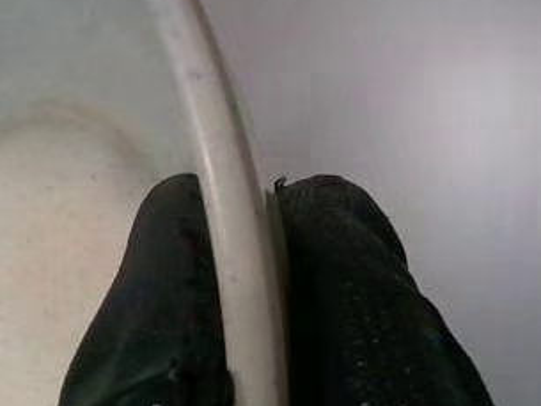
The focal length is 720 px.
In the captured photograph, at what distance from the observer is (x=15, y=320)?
0.140 meters

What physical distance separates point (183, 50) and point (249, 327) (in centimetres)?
2.5

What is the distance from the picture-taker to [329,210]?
0.078m

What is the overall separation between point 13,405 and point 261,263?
0.099 meters

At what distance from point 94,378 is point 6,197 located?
8.4 cm

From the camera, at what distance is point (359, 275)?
0.068 meters

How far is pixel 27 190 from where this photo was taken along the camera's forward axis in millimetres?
135

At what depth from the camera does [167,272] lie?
2.67 inches

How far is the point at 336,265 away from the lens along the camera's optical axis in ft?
0.229

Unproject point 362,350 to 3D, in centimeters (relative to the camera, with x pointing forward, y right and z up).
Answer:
(6.3, 0.8, -1.2)

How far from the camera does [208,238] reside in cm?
7.2

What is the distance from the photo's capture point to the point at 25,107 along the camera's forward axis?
13.2cm

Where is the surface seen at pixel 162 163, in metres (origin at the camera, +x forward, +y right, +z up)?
(0.119, -0.018, 0.007)

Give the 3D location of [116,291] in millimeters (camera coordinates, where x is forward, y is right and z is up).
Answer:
(72, -15, -9)

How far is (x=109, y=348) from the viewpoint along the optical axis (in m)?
0.065

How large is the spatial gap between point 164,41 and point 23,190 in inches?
3.19
